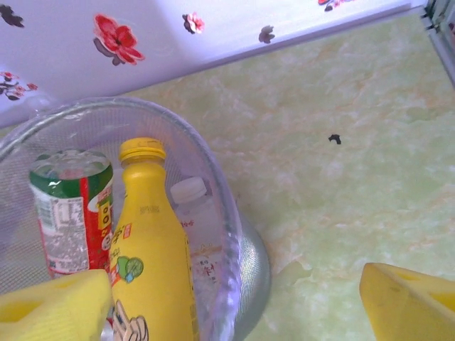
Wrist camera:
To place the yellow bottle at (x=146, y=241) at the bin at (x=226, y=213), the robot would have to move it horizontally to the right in the image.
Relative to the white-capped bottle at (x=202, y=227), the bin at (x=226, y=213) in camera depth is closer.
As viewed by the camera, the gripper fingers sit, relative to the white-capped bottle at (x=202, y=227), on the right.
